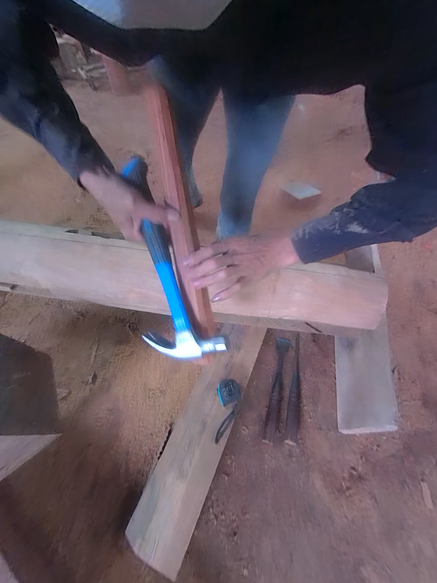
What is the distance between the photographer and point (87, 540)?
1.812ft

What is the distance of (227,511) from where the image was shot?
22.49 inches

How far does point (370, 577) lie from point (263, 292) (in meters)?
0.738

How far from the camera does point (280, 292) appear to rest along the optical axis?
568 mm

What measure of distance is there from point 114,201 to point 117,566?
2.795 feet

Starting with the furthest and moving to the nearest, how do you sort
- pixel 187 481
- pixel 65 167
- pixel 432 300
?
pixel 432 300 > pixel 187 481 > pixel 65 167

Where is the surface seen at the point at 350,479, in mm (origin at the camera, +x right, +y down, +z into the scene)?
(383, 544, 605)

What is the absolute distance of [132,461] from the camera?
2.096 feet

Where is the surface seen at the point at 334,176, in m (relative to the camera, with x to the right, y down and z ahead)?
(1.198, -1.195, 2.171)

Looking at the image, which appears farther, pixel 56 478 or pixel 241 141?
pixel 56 478

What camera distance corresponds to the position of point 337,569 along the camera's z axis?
517 mm

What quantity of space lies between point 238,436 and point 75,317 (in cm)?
79.0

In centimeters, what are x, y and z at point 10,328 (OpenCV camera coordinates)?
(-86.7, 15.6, 87.1)

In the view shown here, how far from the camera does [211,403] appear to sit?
0.609 m

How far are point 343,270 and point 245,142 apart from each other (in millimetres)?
423

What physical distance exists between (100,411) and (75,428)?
0.084 meters

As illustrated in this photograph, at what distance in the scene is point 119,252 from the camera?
0.609 m

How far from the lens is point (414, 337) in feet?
2.729

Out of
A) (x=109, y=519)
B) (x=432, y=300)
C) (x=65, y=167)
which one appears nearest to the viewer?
(x=65, y=167)

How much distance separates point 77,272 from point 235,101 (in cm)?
61.0

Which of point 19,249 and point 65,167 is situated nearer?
point 65,167

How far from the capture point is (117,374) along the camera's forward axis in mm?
767

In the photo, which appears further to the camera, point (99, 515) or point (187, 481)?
point (99, 515)
